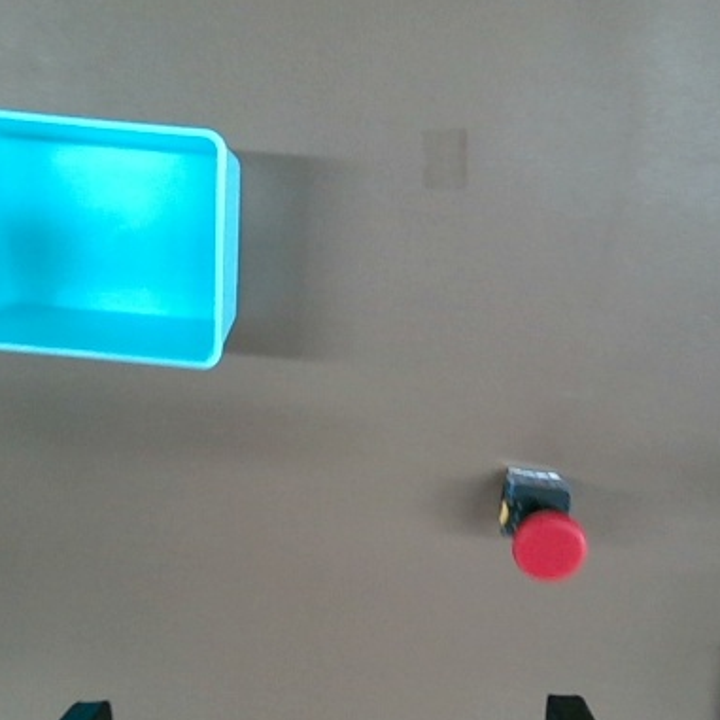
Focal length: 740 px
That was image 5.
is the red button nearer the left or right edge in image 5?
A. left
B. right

B. right

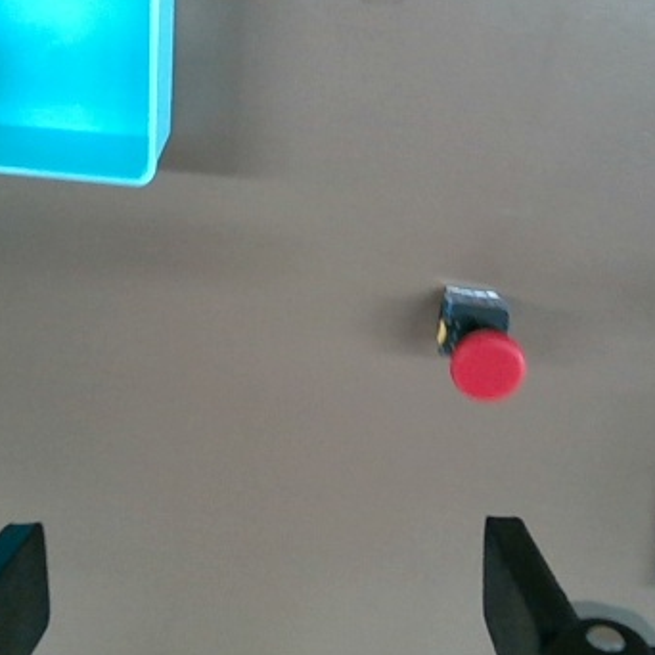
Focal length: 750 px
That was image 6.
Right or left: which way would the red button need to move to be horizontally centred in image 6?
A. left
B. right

A. left

